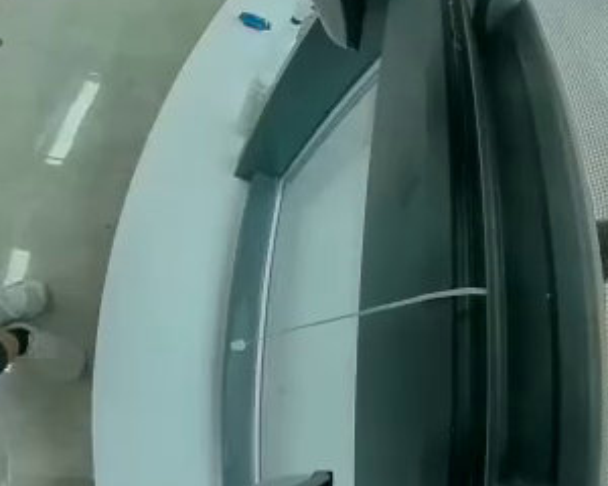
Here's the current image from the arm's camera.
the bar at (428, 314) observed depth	10.4 cm
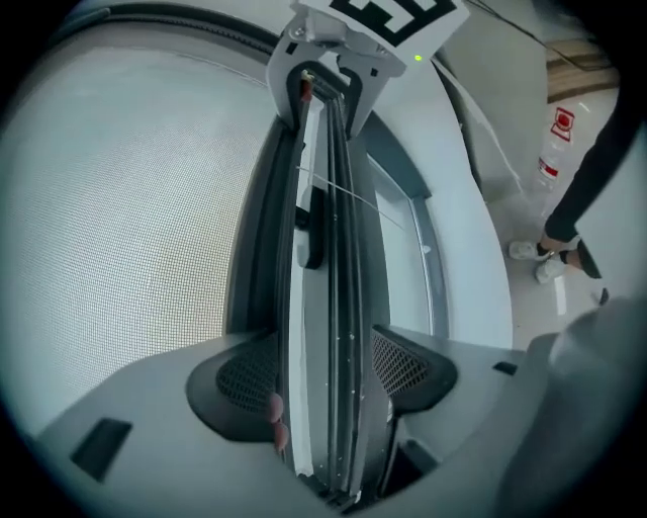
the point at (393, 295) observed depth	45.2 cm
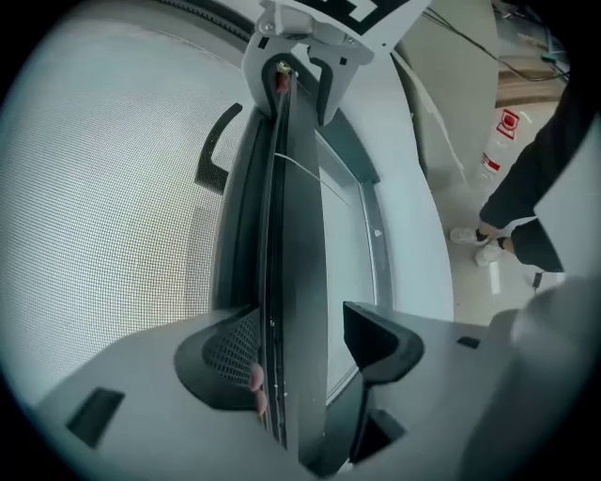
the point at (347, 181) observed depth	67.8 cm
